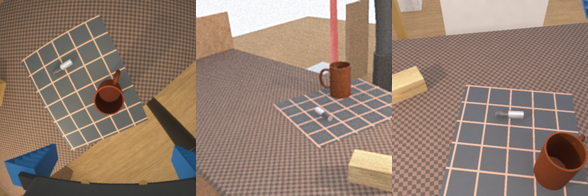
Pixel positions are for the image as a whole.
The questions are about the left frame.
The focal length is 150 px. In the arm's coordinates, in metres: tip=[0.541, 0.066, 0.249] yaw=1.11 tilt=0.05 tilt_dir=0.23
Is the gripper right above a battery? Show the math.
Battery: pixel (62, 66)
Spot straight below the gripper: (112, 87)
Gap right in the image ≈ -0.143 m
Gap up in the image ≈ 0.062 m
Image right, in the arm's axes = (cos(yaw), sin(yaw)) = (cos(1.11), sin(1.11)) = (0.445, 0.896)
Image up, in the arm's axes = (-sin(yaw), cos(yaw)) = (-0.896, 0.445)
Move = gap right × image right + gap up × image up = -0.143 × (0.445, 0.896) + 0.062 × (-0.896, 0.445) = (-0.119, -0.101) m
Goal = tip + move = (0.541, 0.066) + (-0.119, -0.101) = (0.422, -0.035) m
Length of the move = √((-0.119)² + (-0.101)²) = 0.156 m
Lined up (within 0.02 m)? 0.156 ≥ 0.02, so no
